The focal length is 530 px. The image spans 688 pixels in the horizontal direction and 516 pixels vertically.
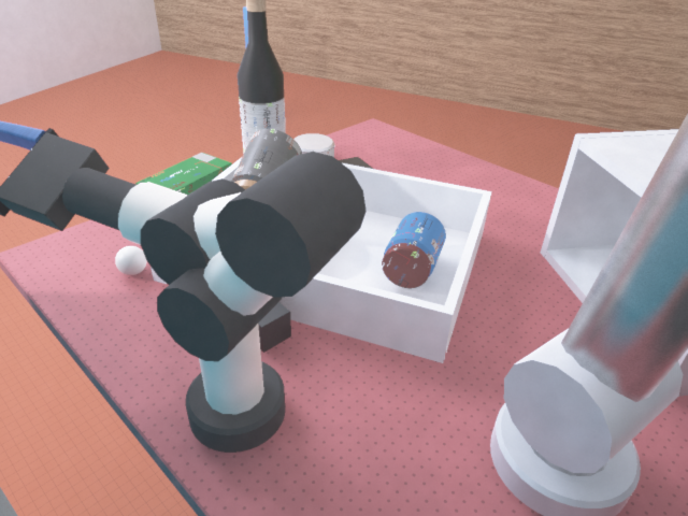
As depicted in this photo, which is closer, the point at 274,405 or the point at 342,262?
the point at 274,405

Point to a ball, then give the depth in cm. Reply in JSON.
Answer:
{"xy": [130, 260], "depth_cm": 70.8}

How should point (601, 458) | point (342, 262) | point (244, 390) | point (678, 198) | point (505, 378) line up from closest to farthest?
point (678, 198) → point (601, 458) → point (505, 378) → point (244, 390) → point (342, 262)

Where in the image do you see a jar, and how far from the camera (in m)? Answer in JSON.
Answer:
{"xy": [414, 249], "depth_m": 0.681}

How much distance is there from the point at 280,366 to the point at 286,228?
317 mm

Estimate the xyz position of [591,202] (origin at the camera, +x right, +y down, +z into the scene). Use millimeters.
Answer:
(350, -78, 752)

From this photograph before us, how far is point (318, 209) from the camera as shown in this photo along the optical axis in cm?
34.2

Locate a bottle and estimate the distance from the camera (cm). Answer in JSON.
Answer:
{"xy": [259, 79], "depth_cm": 84.6}

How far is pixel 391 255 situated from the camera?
69.4 centimetres

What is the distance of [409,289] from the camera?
0.720 m

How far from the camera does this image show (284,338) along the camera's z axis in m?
0.636

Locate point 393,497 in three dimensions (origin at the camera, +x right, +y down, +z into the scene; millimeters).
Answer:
(45, 216, 481)

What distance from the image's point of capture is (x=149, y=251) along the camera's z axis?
1.500 feet

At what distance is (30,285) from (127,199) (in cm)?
34.5

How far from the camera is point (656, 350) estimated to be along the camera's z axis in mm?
364

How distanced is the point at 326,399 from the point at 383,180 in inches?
15.68

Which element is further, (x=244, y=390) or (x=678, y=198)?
(x=244, y=390)

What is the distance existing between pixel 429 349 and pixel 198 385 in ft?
0.846

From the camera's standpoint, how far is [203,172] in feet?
2.721

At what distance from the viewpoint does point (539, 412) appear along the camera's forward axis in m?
0.437
